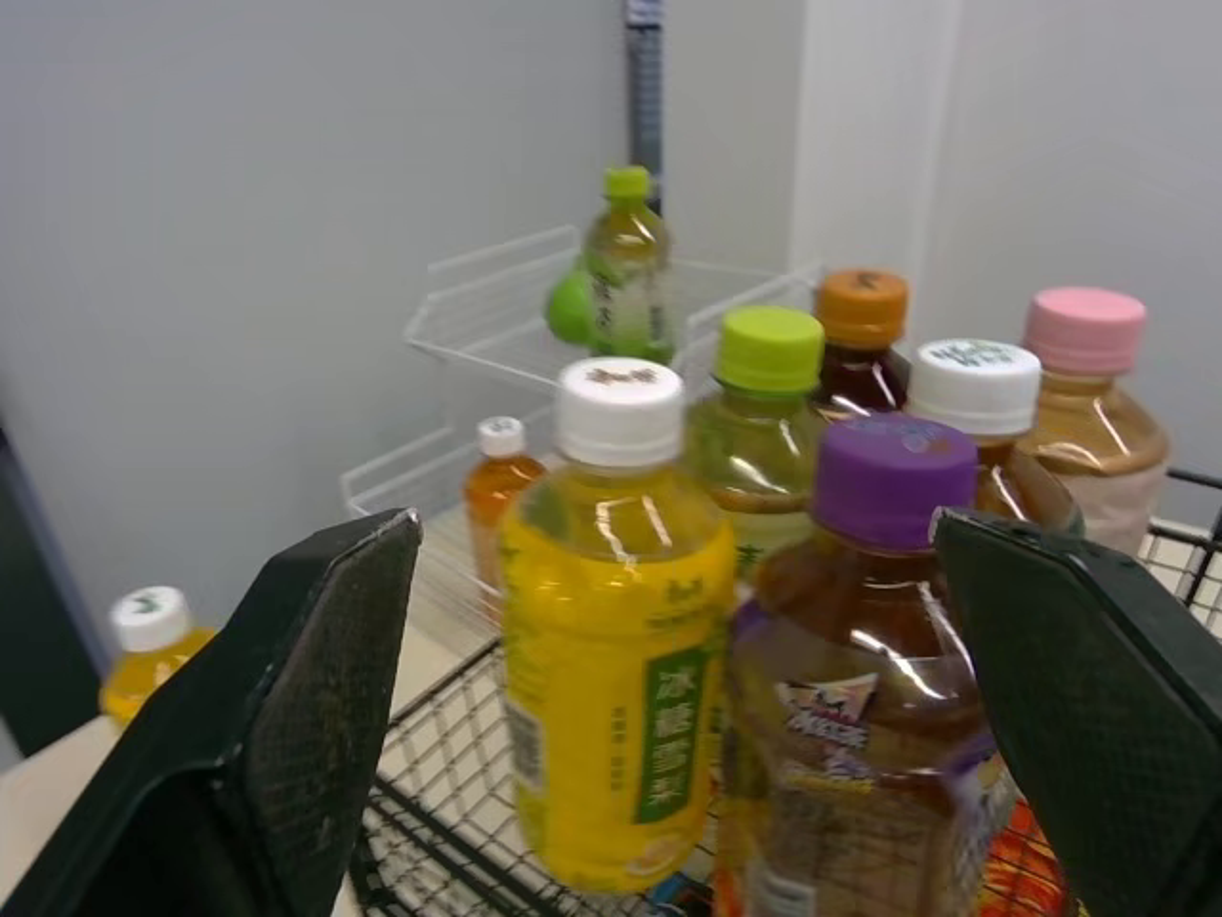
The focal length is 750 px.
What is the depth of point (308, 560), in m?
0.08
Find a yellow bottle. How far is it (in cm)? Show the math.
Pixel: (617, 549)
Opposite edges: (504, 629), (725, 621)
Apparent size = sqrt((725 - 504)^2 + (629 - 621)^2) = 221 px
Actual size ≈ 5.5 cm
Distance = focal length * actual size / apparent size = 750 * 5.5 / 221 = 18.7 cm
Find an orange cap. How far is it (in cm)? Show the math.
Pixel: (860, 304)
Opposite edges: (815, 303), (904, 313)
Apparent size = sqrt((904 - 815)^2 + (313 - 303)^2) = 90 px
Actual size ≈ 3.0 cm
Distance = focal length * actual size / apparent size = 750 * 3.0 / 90 = 25.0 cm
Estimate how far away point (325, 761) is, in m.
0.07
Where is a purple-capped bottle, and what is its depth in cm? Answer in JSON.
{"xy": [860, 755], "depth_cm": 15.1}
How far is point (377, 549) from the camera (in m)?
0.09
